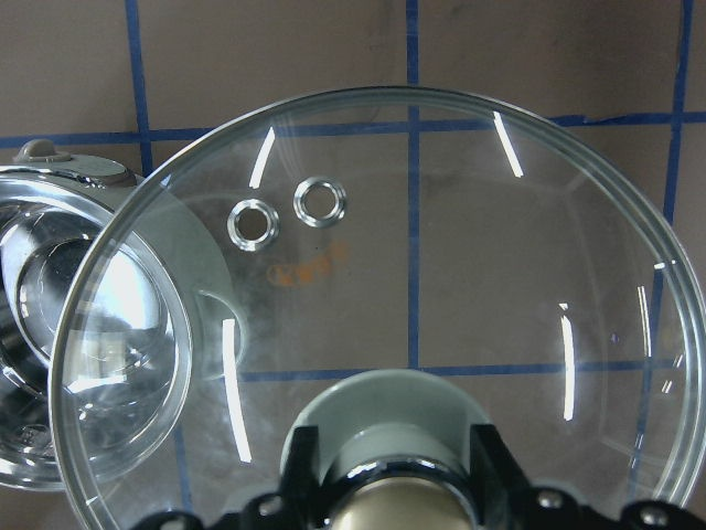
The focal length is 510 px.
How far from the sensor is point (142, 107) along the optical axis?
1.491ft

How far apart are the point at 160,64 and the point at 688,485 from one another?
1.541 ft

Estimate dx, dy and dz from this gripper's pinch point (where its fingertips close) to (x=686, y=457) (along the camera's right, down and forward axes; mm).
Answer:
(110, 13, 28)

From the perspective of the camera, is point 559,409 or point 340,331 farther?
point 559,409

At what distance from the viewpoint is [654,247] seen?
20.2 centimetres

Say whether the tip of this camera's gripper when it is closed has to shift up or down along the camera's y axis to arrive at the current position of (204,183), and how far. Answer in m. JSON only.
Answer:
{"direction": "up", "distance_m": 0.090}

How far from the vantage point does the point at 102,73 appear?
44.8 centimetres

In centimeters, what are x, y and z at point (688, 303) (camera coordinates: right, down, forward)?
(12.1, 1.5, 18.7)

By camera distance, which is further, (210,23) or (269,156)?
(210,23)

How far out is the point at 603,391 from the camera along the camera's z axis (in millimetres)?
445

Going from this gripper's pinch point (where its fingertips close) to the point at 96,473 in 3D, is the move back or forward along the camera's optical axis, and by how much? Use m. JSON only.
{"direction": "forward", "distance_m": 0.034}

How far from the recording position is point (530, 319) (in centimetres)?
46.5

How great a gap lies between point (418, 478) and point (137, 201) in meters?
0.14

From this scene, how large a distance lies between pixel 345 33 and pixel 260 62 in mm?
78

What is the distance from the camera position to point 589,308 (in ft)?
1.35

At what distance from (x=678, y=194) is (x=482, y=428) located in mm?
426

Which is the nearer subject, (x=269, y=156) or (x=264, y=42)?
(x=269, y=156)

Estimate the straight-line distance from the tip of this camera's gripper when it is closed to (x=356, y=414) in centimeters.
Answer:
2.0

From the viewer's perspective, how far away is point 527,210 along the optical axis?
0.43 meters

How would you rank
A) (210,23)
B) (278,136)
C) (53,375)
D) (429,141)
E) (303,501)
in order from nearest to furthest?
(303,501), (53,375), (278,136), (429,141), (210,23)

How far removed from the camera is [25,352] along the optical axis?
45.9 centimetres

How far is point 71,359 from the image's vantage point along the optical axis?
18.4 centimetres

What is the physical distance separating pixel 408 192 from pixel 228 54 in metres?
0.20

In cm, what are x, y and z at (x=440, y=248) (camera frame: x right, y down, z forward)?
(7.2, -1.1, 45.6)

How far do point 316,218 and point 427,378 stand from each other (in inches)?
6.01

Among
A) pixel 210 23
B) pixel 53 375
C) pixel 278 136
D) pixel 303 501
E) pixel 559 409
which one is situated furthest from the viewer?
pixel 559 409

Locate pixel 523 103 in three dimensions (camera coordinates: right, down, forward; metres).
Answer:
(0.145, -0.140, 0.451)
